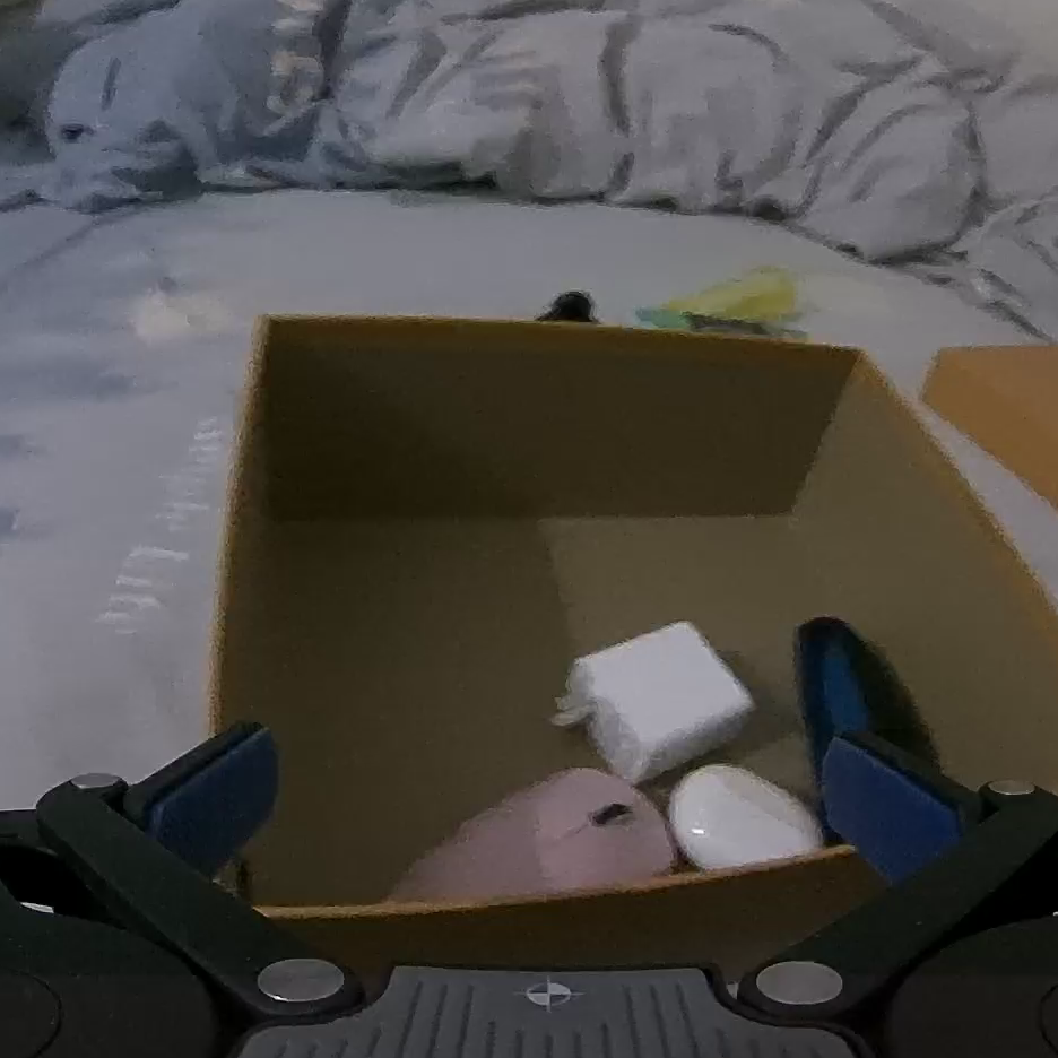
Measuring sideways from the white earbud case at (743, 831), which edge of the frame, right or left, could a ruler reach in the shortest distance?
Right
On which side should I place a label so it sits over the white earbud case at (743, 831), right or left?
Right
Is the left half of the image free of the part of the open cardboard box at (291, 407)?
No
